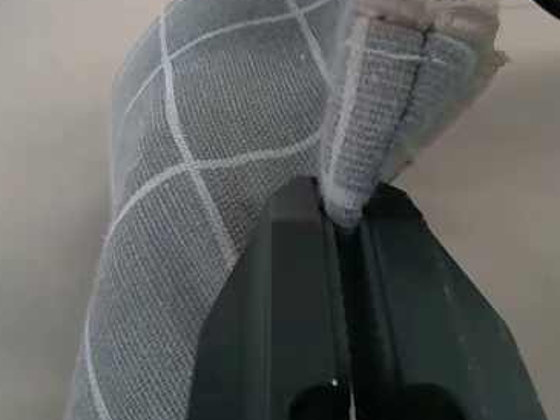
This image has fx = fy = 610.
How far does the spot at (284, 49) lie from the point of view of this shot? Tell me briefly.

About 132 mm.

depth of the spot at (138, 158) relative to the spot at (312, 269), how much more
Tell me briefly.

54 mm.

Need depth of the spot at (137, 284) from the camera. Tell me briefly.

107 mm from the camera.

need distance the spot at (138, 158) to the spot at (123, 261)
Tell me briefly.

Estimated: 25 mm.

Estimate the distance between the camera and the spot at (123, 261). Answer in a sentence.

The depth is 110 mm.

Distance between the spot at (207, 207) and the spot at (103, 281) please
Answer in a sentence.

My estimate is 23 mm.

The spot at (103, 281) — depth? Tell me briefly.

Estimated at 111 mm.

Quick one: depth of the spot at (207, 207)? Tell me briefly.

113 mm or so.

